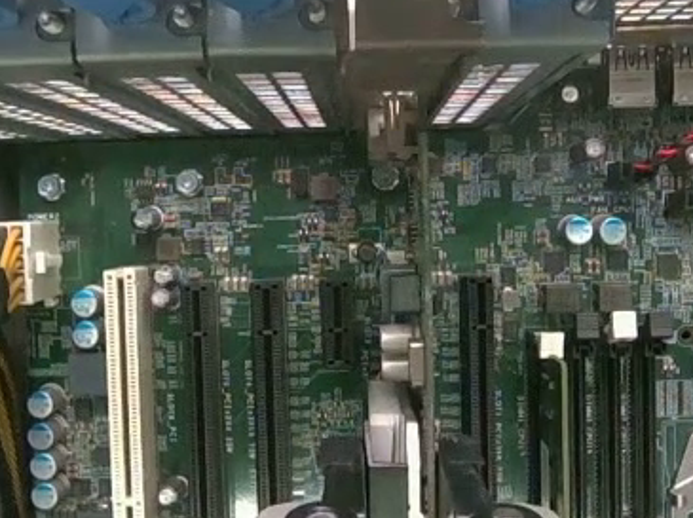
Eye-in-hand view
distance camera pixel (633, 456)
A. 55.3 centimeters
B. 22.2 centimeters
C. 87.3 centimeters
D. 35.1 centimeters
B. 22.2 centimeters
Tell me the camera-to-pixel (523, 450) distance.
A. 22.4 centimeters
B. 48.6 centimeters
A. 22.4 centimeters
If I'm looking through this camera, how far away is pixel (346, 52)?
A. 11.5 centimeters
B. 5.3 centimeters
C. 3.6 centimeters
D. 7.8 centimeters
A. 11.5 centimeters
